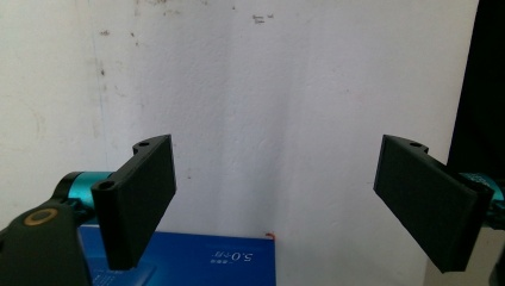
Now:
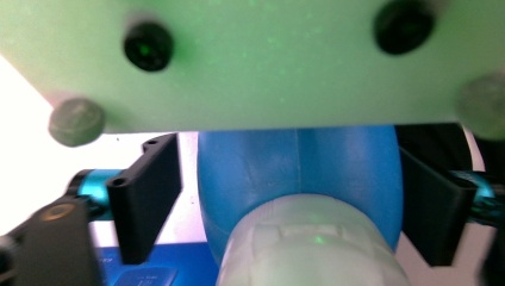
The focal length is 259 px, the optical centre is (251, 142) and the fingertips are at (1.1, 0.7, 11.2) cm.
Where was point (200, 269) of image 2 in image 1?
[192, 268]
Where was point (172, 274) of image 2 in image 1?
[147, 271]
